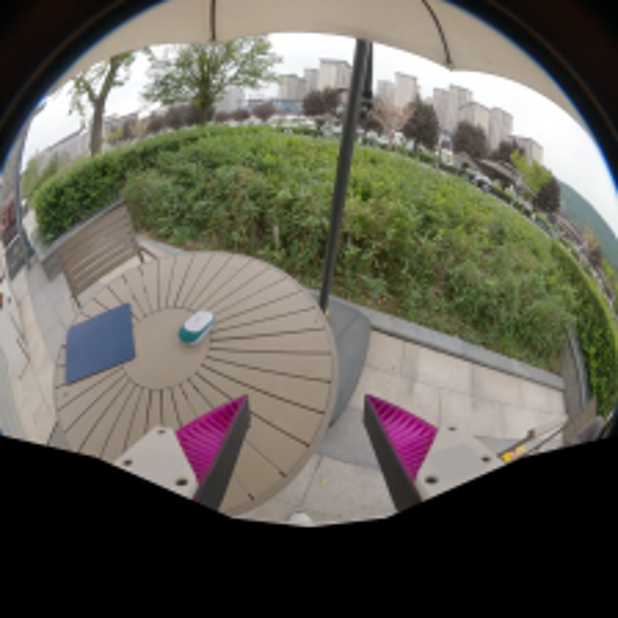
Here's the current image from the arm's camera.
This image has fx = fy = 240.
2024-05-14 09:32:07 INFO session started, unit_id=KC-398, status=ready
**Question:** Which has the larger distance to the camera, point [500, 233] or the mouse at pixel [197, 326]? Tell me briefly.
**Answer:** I'd go with point [500, 233].

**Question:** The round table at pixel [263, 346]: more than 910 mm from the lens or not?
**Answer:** no

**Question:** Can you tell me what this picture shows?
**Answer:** A gripper with bright pink finger pads is held over a round outdoor table with a blue mat-like square and a small white and teal object on it, with greenery and tall buildings behind.

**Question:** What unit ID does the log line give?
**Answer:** The unit ID in the log line is KC-398.

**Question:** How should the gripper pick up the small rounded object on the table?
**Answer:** Grip it gently across its narrow sides.

